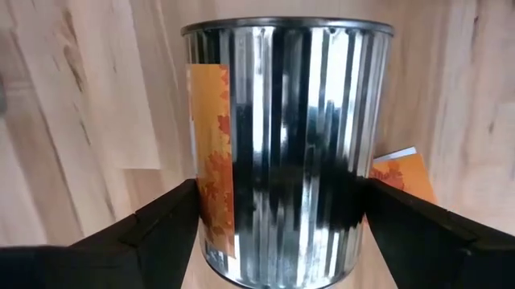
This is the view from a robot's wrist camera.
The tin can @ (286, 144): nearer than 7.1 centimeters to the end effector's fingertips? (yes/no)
yes
